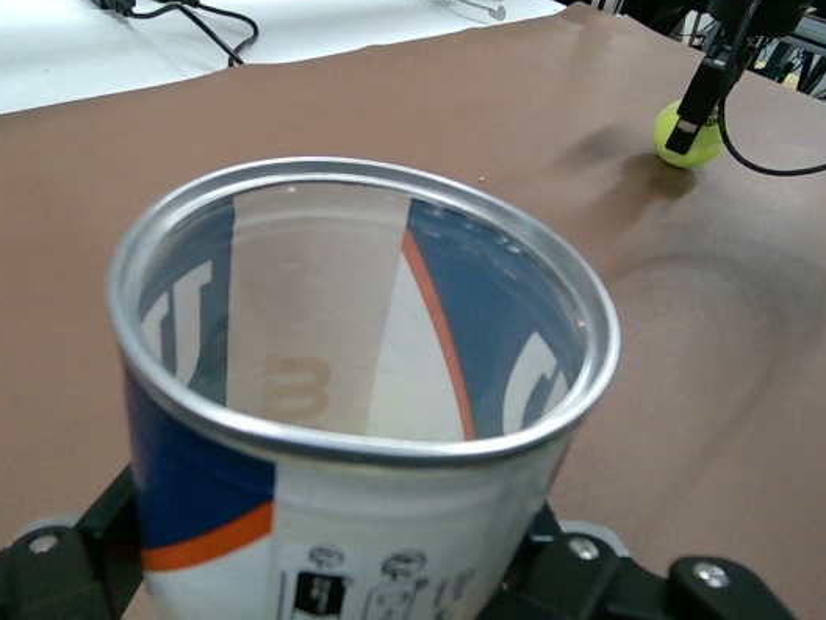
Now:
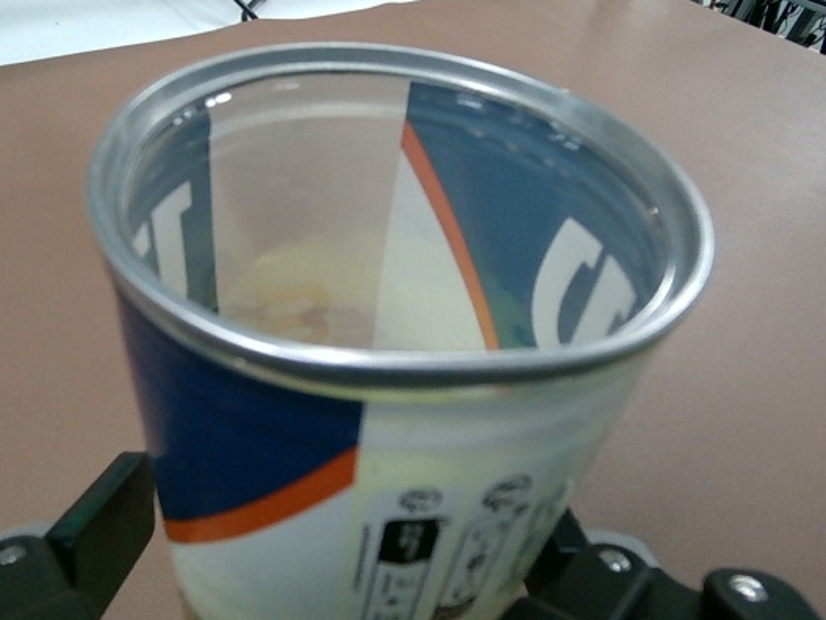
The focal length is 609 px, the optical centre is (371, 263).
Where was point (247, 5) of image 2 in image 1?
[234, 50]
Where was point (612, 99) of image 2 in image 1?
[591, 139]
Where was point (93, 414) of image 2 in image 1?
[76, 475]
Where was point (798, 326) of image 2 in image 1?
[772, 368]
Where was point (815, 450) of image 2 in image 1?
[788, 495]
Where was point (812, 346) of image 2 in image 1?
[785, 389]
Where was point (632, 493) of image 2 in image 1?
hidden
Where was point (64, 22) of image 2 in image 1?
[54, 70]
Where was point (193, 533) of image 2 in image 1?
on the gripper
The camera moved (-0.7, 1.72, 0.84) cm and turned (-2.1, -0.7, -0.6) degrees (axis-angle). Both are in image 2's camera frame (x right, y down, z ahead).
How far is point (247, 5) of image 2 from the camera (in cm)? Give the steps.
Same point in image 1: (234, 50)
Lens distortion: small
Corrected for the turn = (234, 50) rotated by (2.1, 0.7, 0.6) degrees = (242, 24)
Disparity in y = 24 - 5 = 19 px
Pixels from centre = 24 - 263 = -239 px
Depth = (focal length * move down - pixels from centre * move ahead) / disparity = (609 * 1.72 - (-239) * 0.84) / 19 = (1047.48 - (-200.76)) / 19 = 1248.24 / 19 = 65.7 cm
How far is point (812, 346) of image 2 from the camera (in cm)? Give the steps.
Same point in image 1: (785, 389)
Lens distortion: small
Corrected for the turn = (785, 389) rotated by (2.1, 0.7, 0.6) degrees = (792, 371)
Disparity in y = 371 - 346 = 25 px
Pixels from centre = 371 - 263 = 108 px
Depth = (focal length * move down - pixels from centre * move ahead) / disparity = (609 * 1.72 - 108 * 0.84) / 25 = (1047.48 - 90.72) / 25 = 956.76 / 25 = 38.3 cm
